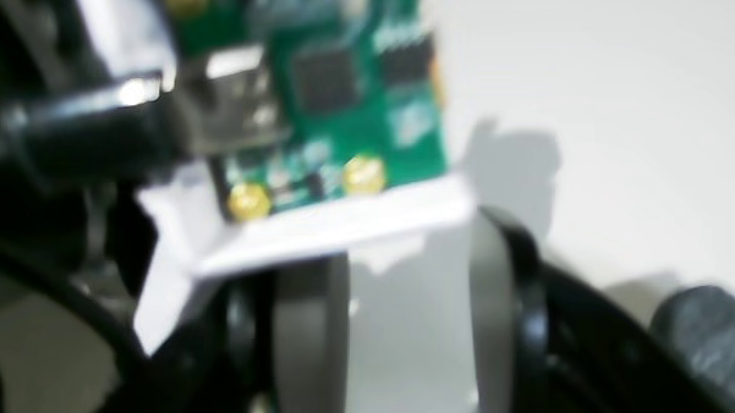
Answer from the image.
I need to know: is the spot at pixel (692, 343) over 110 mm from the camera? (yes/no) Yes.
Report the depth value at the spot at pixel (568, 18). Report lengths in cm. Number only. 32.1
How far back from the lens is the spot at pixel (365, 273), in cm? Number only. 27.9
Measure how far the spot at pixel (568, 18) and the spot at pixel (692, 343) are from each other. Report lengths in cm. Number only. 17.3
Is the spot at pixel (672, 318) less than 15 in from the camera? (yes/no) Yes.
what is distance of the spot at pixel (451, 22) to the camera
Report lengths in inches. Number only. 13.9
